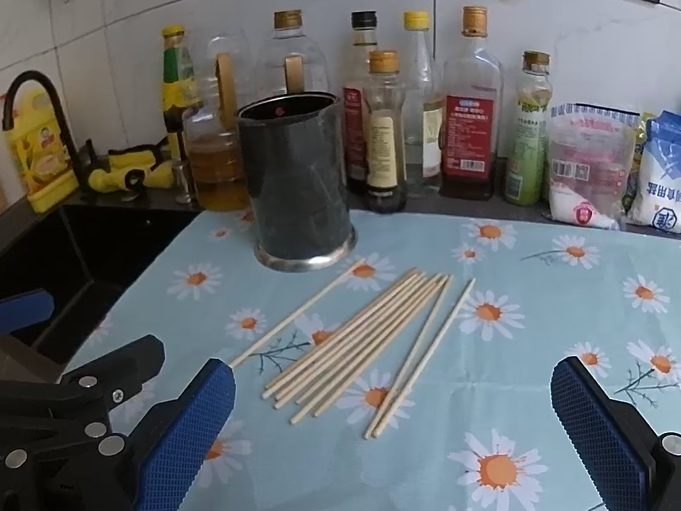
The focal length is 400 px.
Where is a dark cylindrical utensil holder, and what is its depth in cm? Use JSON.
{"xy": [287, 133], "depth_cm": 32.7}
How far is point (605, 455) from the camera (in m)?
0.073
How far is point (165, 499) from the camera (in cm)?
6.3
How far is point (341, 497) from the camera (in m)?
0.215
